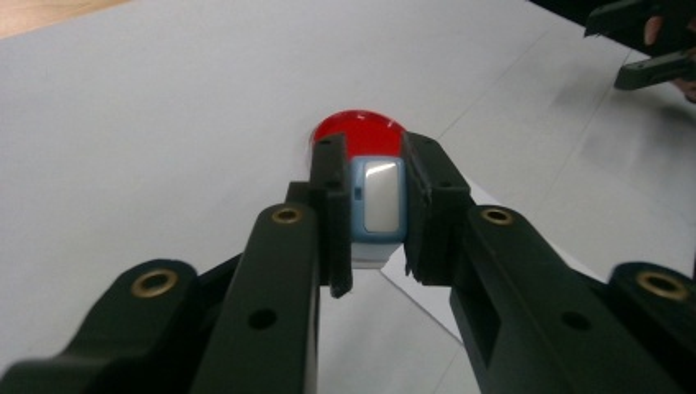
> Give the depth of the dish located at x=361, y=130 relative to the camera.
~25.8 cm
> What depth would a depth sensor at the camera report for the spot at pixel x=383, y=27?
~37.1 cm
> Where along the depth axis is the spot at pixel x=688, y=202, counting from the camera?
~29.4 cm
> how much further is the spot at pixel x=340, y=22 than the spot at pixel x=214, y=166 from the cam
~12.8 cm
> distance camera the spot at pixel x=672, y=293
~6.1 cm
> Estimate depth: the spot at pixel x=293, y=56.
~31.5 cm
> How far does the spot at pixel x=82, y=112 lie from the point of view of this shot?
~24.0 cm
> Kindly provide the distance between the dish located at x=361, y=130 and the spot at pixel x=672, y=293.
~21.3 cm
